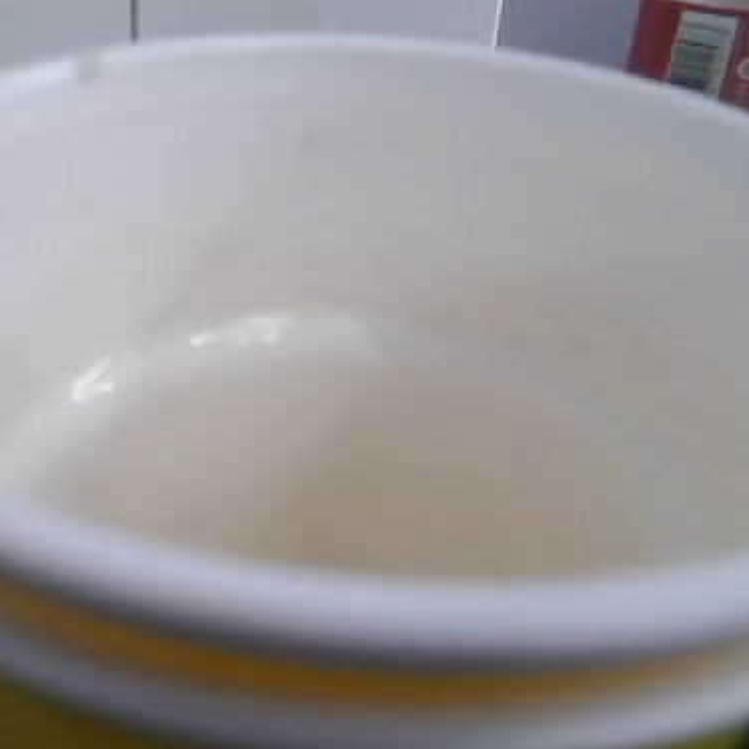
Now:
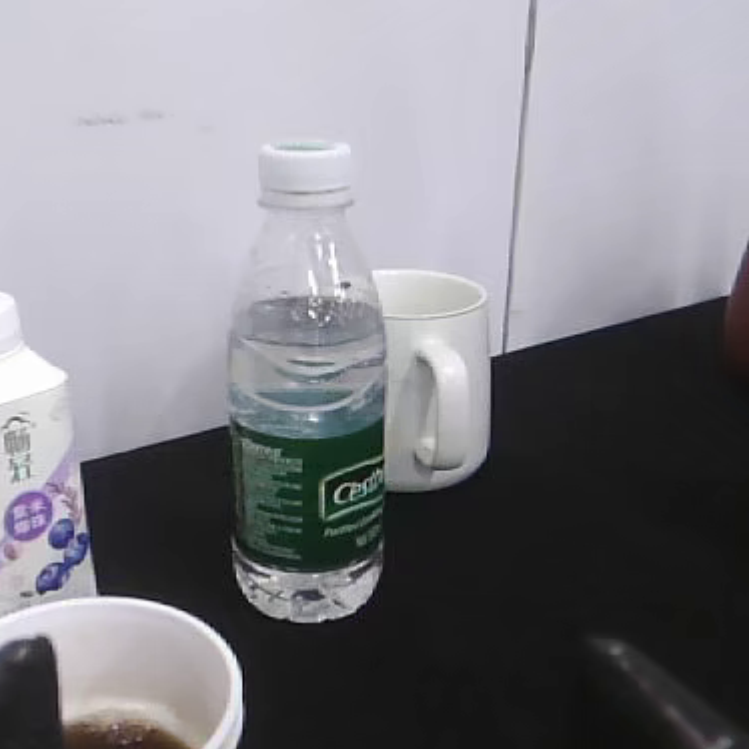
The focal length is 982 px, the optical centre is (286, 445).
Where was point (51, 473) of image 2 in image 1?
out of view
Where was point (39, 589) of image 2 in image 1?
out of view
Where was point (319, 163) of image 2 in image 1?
out of view
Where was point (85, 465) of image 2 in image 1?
out of view
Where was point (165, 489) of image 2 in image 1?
out of view
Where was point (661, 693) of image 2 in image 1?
on the gripper
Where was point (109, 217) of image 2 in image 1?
out of view
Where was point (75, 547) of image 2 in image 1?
out of view
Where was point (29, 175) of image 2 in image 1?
out of view
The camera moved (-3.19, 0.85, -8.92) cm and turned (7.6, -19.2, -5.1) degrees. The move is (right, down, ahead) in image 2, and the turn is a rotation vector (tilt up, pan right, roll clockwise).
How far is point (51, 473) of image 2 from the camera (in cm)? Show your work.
Same point in image 1: out of view, so can't triangulate
Depth by eye ≈ 35.8 cm
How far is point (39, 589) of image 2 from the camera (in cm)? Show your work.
Same point in image 1: out of view, so can't triangulate
Depth by eye ≈ 36.3 cm
